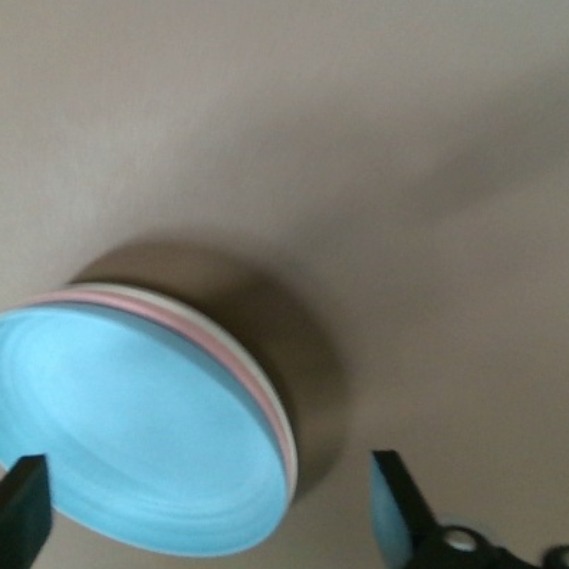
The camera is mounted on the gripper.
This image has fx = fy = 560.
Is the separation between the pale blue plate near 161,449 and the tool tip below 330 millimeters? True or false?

True.

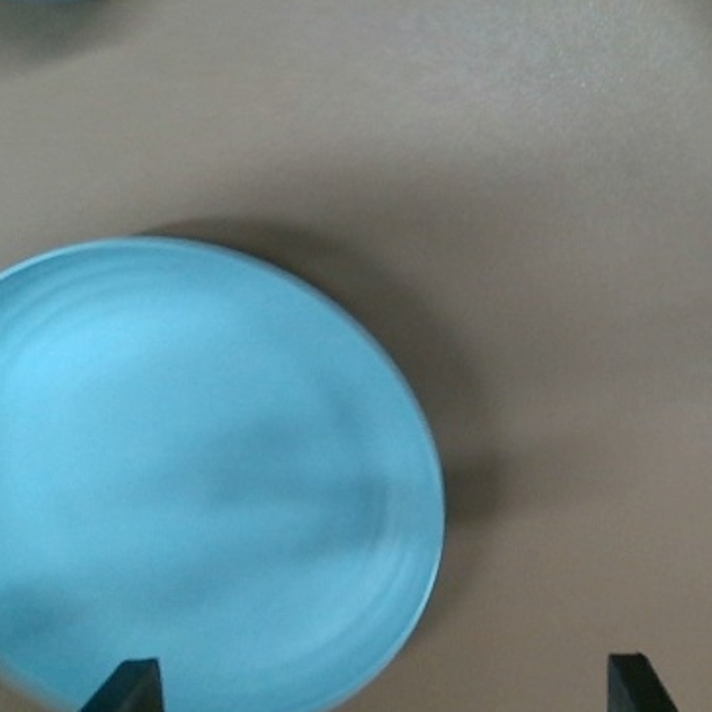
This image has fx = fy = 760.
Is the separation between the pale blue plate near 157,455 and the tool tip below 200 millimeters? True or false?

True.

